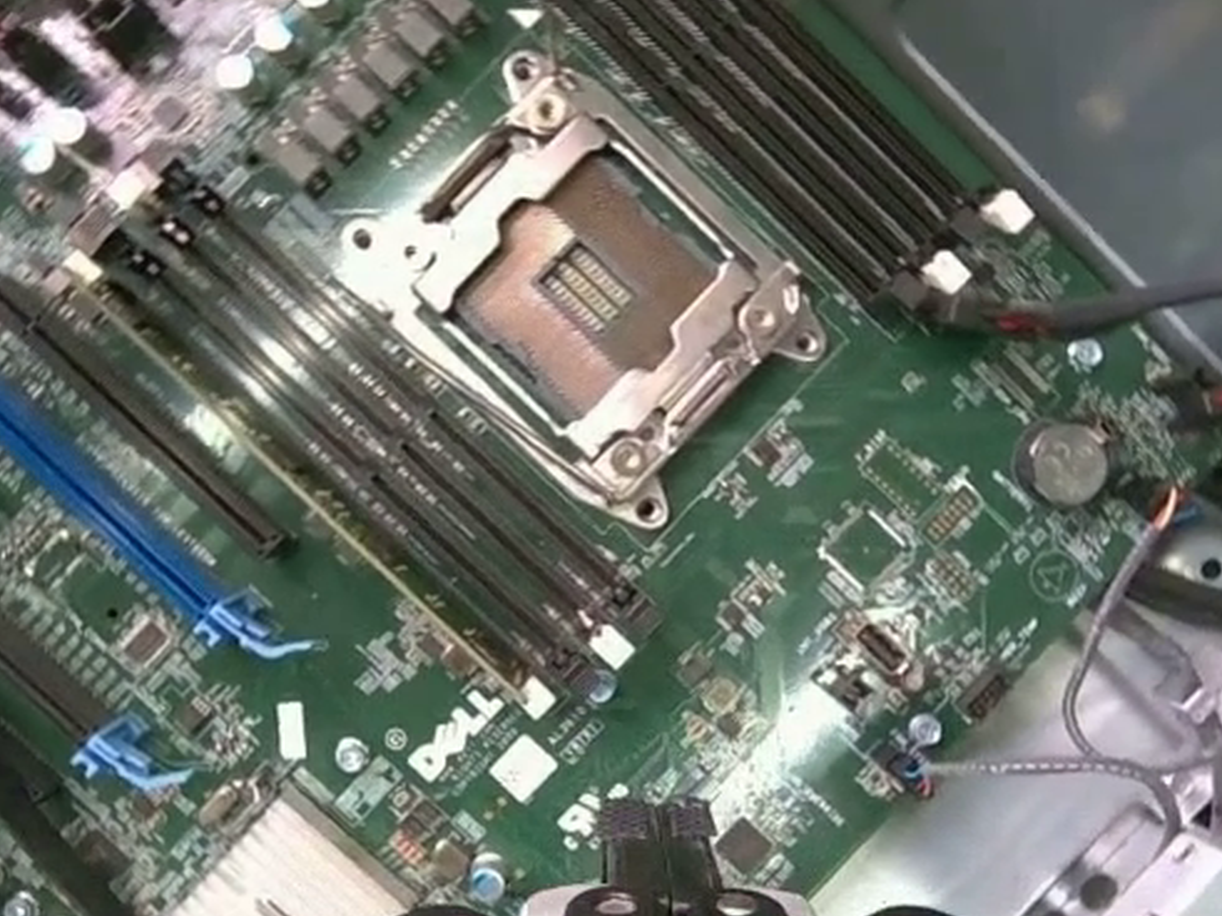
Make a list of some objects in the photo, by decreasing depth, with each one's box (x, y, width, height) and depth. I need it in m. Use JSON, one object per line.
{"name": "black RAM slot", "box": [95, 231, 500, 461], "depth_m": 0.231}
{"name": "cylindrical capacitor", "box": [254, 15, 52, 55], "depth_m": 0.227}
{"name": "cylindrical capacitor", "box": [214, 52, 60, 55], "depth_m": 0.227}

